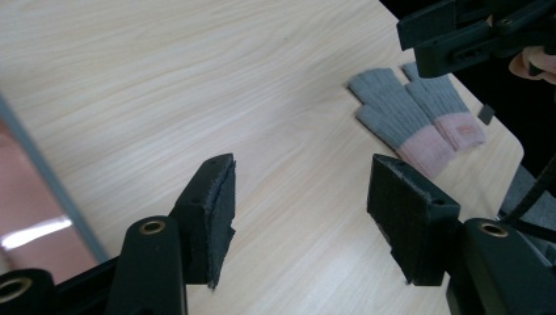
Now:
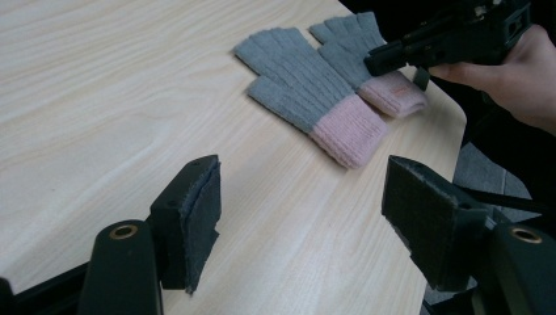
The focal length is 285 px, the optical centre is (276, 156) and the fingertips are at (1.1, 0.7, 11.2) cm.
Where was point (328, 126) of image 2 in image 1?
[411, 146]
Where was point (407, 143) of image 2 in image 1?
[466, 168]
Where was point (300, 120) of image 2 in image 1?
[391, 139]
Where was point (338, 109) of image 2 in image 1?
[419, 135]
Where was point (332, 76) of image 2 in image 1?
[415, 109]
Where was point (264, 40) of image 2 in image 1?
[368, 77]
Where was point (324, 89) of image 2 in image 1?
[409, 119]
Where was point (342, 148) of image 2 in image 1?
[420, 164]
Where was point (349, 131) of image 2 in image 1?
[425, 152]
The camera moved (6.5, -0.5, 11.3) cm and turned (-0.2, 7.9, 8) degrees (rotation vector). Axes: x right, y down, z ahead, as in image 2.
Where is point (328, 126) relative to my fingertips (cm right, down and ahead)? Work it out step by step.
Match in image 1: (411, 146)
Lens distortion: small
Corrected for the turn = (411, 146) rotated by (0.2, -7.9, -8) degrees = (363, 130)
Parallax in x = 363 − 328 = 35 px
Pixels from centre = 363 − 276 = 87 px
Depth = (focal length × move right − pixels from centre × move ahead) ÷ parallax = (285 × 6.5 − 87 × 11.3) ÷ 35 = (1852.5 − 983.1) ÷ 35 = 869.4 ÷ 35 = 24.8 cm
Right of the camera = (x − centre x) × depth ÷ focal length = (328 − 276) × 24.8 ÷ 285 = 4.5 cm
Down from the camera = (y − centre y) × depth ÷ focal length = (126 − 156) × 24.8 ÷ 285 = -2.6 cm
From the fingertips = (right, down, depth) − fingertips = (4.5, -2.6, 24.8) − (1.1, 0.7, 11.2) = (3.4, -3.3, 13.6) cm
Is that point where the fingertips would close? no
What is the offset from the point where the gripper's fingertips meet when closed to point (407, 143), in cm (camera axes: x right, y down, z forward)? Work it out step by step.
Match in image 1: (466, 168)
Lens distortion: small
Corrected for the turn = (466, 168) rotated by (0.2, -7.9, -8) degrees = (414, 144)
Parallax in x = 414 − 407 = 7 px, too small to triangulate
Depth by eye ≈ 30.1 cm
Right of the camera = (x − centre x) × depth ÷ focal length = (407 − 276) × 30.1 ÷ 285 = 13.8 cm
Down from the camera = (y − centre y) × depth ÷ focal length = (143 − 156) × 30.1 ÷ 285 = -1.4 cm
From the fingertips = (right, down, depth) − fingertips = (13.8, -1.4, 30.1) − (1.1, 0.7, 11.2) = (12.7, -2.1, 18.9) cm
Is that point where the fingertips would close? no
